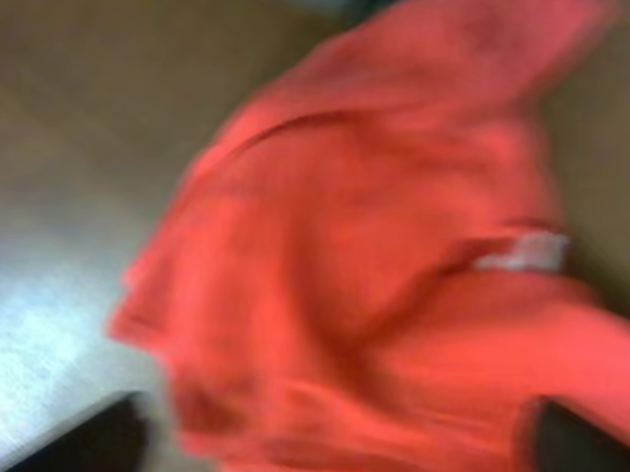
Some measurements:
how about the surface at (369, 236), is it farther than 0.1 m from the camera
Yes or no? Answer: yes
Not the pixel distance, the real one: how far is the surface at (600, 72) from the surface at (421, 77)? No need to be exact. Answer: 0.09 m
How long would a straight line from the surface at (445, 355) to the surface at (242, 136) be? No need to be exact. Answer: 0.13 m
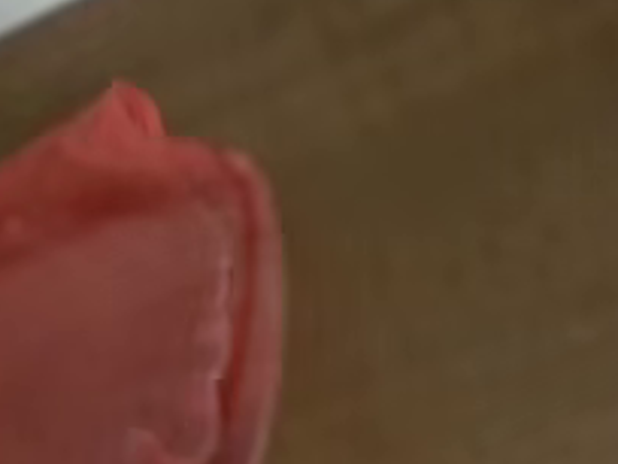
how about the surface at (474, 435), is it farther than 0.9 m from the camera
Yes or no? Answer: no
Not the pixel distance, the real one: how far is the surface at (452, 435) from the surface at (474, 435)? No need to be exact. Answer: 0.01 m
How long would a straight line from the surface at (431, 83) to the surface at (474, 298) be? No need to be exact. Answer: 0.11 m
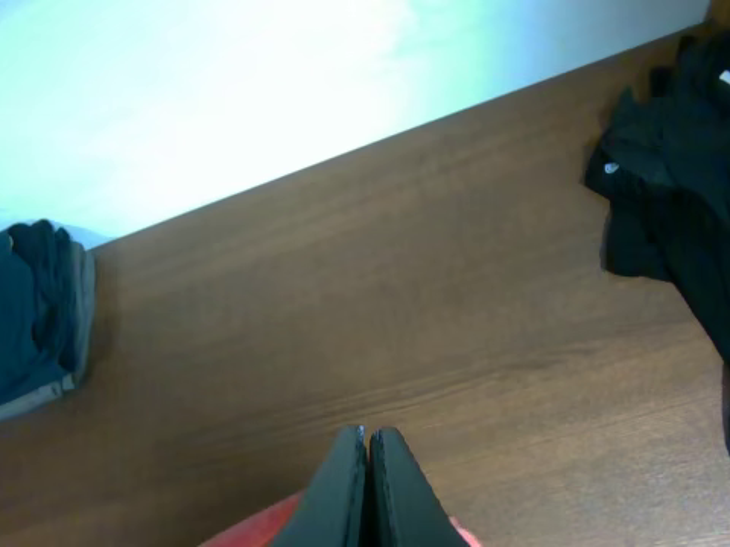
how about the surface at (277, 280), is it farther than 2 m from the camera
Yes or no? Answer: no
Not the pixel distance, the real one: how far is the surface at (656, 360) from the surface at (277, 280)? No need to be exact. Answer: 0.46 m
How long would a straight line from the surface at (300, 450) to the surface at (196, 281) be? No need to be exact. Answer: 0.31 m
